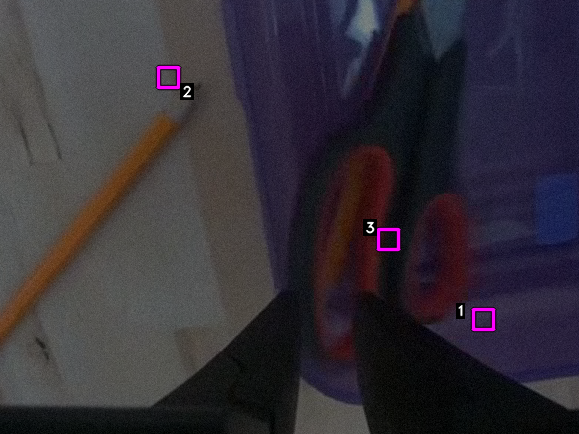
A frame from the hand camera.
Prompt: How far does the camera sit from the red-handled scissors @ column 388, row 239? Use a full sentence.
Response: The picture puts the red-handled scissors @ column 388, row 239 at a depth of 15.6 centimeters.

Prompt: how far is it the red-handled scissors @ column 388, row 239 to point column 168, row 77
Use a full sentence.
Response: Measured in 3D, the distance from the red-handled scissors @ column 388, row 239 to point column 168, row 77 is 9.0 centimeters.

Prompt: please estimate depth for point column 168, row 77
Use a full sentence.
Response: The camera is separated from point column 168, row 77 by 15.9 centimeters.

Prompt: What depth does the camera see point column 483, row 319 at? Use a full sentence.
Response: From the viewpoint of this photo, point column 483, row 319 is 16.9 centimeters away.

